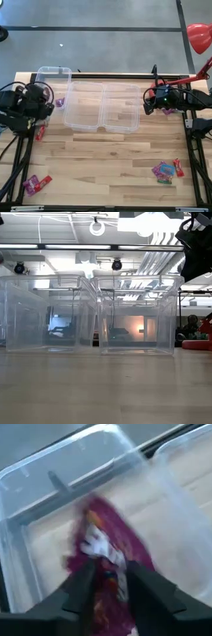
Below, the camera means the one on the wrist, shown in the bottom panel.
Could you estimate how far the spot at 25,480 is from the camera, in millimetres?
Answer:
315 millimetres
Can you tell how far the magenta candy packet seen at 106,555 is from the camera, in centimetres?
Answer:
10.4 centimetres
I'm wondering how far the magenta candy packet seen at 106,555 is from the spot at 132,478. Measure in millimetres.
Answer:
346 millimetres
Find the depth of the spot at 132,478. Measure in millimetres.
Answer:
426 millimetres
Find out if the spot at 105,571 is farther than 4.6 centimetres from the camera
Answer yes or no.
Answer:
yes
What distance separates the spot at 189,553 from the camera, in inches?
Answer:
13.4 inches
